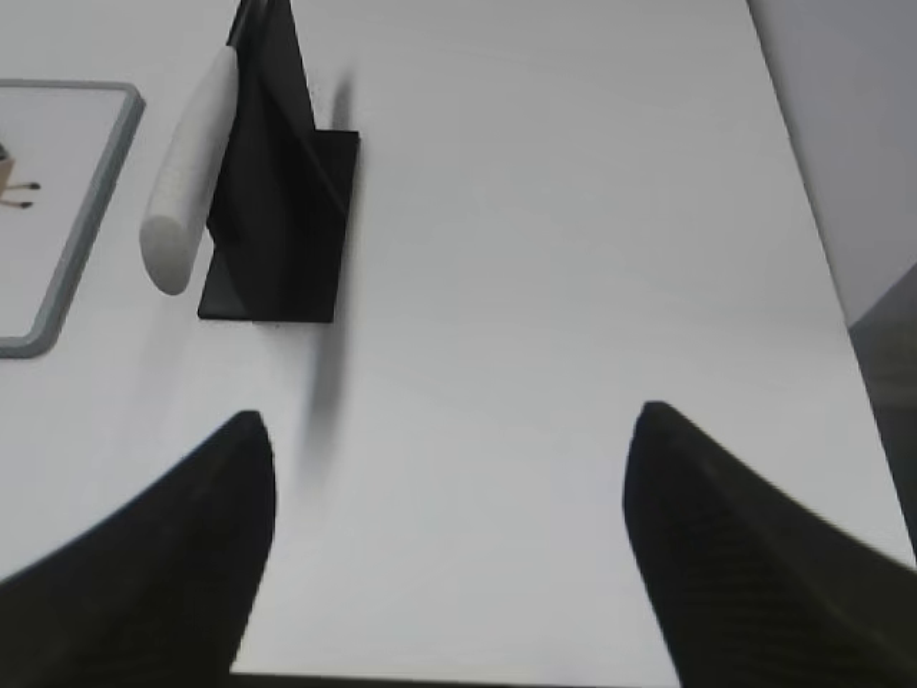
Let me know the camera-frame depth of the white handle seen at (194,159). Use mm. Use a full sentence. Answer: The camera is separated from the white handle seen at (194,159) by 293 mm.
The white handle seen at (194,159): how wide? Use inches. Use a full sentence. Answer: In reality, the white handle seen at (194,159) is 0.9 in wide.
